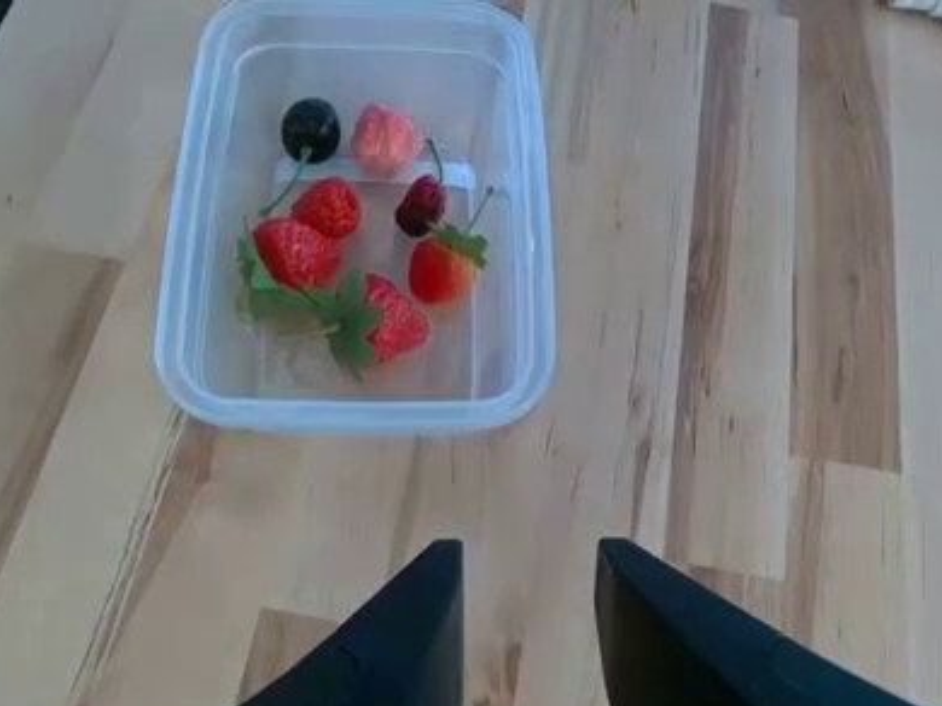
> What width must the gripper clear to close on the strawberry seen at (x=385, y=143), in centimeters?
2.6
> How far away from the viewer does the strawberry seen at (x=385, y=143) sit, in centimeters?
31.0
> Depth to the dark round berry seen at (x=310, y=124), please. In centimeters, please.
31.3
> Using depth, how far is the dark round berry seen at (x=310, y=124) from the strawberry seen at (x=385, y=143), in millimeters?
32
